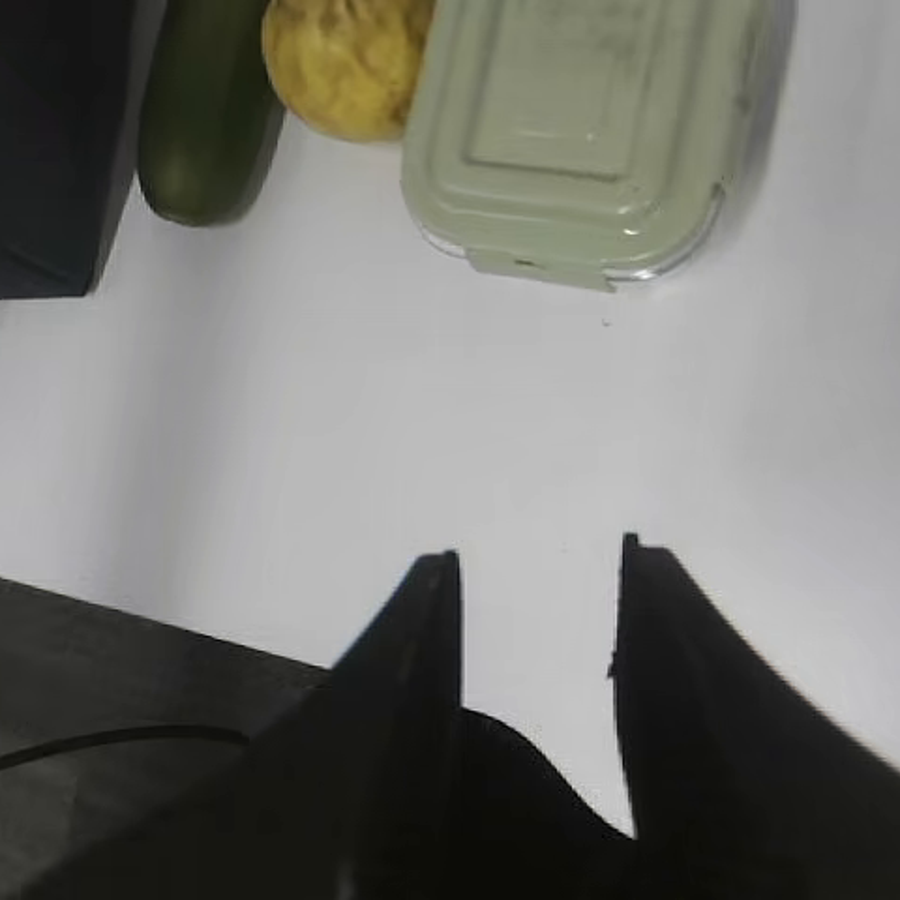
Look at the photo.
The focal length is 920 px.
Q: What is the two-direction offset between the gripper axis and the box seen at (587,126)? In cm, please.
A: To line the gripper up with the box seen at (587,126) in its own frame, it should move 1.8 centimeters to the right and 3.9 centimeters up.
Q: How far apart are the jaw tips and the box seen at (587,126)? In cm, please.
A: Distance is 18.5 centimeters.
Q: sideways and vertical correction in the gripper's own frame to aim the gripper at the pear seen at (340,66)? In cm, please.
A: Shift 6.0 centimeters to the left and 5.2 centimeters up.
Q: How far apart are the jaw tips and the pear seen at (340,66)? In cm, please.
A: Distance is 24.0 centimeters.
